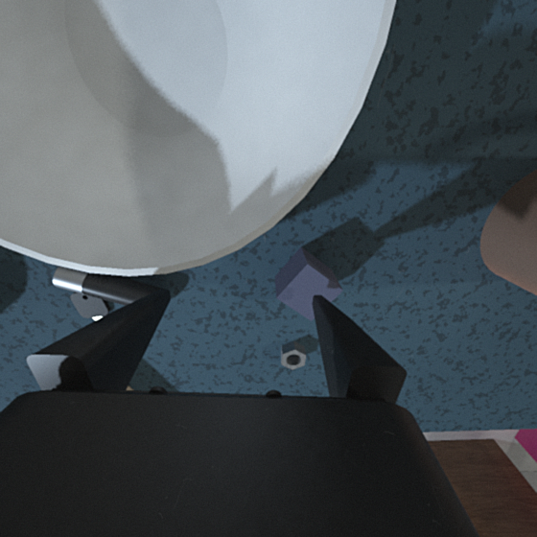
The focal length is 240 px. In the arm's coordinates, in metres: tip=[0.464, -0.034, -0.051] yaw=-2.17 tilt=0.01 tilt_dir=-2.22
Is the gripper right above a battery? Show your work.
Battery: pixel (102, 285)
Going straight down, the gripper lands at: (246, 269)
Offset right in the picture ≈ -0.093 m
Offset up in the picture ≈ -0.005 m
Picture right, in the arm's axes = (cos(yaw), sin(yaw)) = (cos(-2.17), sin(-2.17)) = (-0.564, -0.826)
Picture up, in the arm's axes = (-sin(yaw), cos(yaw)) = (0.826, -0.564)
Move = offset right × picture right + offset up × picture up = -0.093 × (-0.564, -0.826) + (-0.005) × (0.826, -0.564) = (0.048, 0.080) m
New position = tip + move = (0.464, -0.034) + (0.048, 0.080) = (0.512, 0.046) m
Distance to move = √(0.048² + 0.080²) = 0.093 m
Lined up (within 0.02 m)? 0.093 ≥ 0.02, so no
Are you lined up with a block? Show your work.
Block: pixel (305, 283)
Going straight down, the gripper lands at: (246, 269)
Offset right in the picture ≈ 0.038 m
Offset up in the picture ≈ 0.007 m (measured in the arm's xy plane; from this camera angle, the point appears below the landing spot)
Picture right, in the arm's axes = (cos(yaw), sin(yaw)) = (cos(-2.17), sin(-2.17)) = (-0.564, -0.826)
Picture up, in the arm's axes = (-sin(yaw), cos(yaw)) = (0.826, -0.564)
Move = offset right × picture right + offset up × picture up = 0.038 × (-0.564, -0.826) + 0.007 × (0.826, -0.564) = (-0.016, -0.035) m
New position = tip + move = (0.464, -0.034) + (-0.016, -0.035) = (0.448, -0.069) m
Distance to move = √((-0.016)² + (-0.035)²) = 0.038 m
Lined up (within 0.02 m)? 0.038 ≥ 0.02, so no
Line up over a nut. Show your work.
Nut: pixel (292, 360)
Going straight down, the gripper lands at: (246, 269)
Offset right in the picture ≈ 0.039 m
Offset up in the picture ≈ -0.081 m
Picture right, in the arm's axes = (cos(yaw), sin(yaw)) = (cos(-2.17), sin(-2.17)) = (-0.564, -0.826)
Picture up, in the arm's axes = (-sin(yaw), cos(yaw)) = (0.826, -0.564)
Move = offset right × picture right + offset up × picture up = 0.039 × (-0.564, -0.826) + (-0.081) × (0.826, -0.564) = (-0.089, 0.013) m
New position = tip + move = (0.464, -0.034) + (-0.089, 0.013) = (0.375, -0.021) m
Distance to move = √((-0.089)² + 0.013²) = 0.090 m
Lined up before the move (within 0.02 m)? 0.090 ≥ 0.02, so no
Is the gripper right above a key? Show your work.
Key: pixel (90, 306)
Going straight down, the gripper lands at: (246, 269)
Offset right in the picture ≈ -0.116 m
Offset up in the picture ≈ -0.032 m
Picture right, in the arm's axes = (cos(yaw), sin(yaw)) = (cos(-2.17), sin(-2.17)) = (-0.564, -0.826)
Picture up, in the arm's axes = (-sin(yaw), cos(yaw)) = (0.826, -0.564)
Move = offset right × picture right + offset up × picture up = -0.116 × (-0.564, -0.826) + (-0.032) × (0.826, -0.564) = (0.039, 0.114) m
New position = tip + move = (0.464, -0.034) + (0.039, 0.114) = (0.503, 0.080) m
Distance to move = √(0.039² + 0.114²) = 0.120 m
Lined up (within 0.02 m)? 0.120 ≥ 0.02, so no
